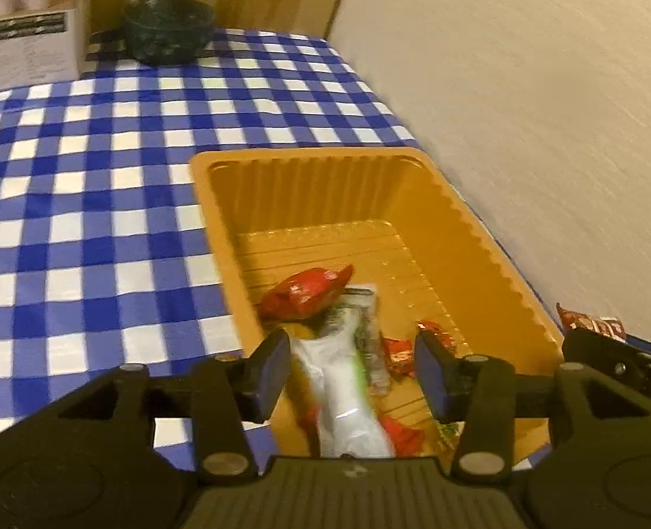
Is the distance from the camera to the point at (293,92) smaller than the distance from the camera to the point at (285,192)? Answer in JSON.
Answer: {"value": false}
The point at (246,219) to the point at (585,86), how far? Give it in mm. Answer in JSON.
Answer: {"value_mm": 316}
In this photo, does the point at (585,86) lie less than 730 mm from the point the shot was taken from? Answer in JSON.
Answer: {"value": true}
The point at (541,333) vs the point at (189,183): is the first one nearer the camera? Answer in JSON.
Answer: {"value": true}
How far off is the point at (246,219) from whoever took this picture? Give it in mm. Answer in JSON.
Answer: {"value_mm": 342}
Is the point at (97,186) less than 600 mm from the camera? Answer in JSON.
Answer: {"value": true}
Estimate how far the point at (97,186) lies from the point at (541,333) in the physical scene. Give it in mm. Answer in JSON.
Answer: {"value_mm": 376}
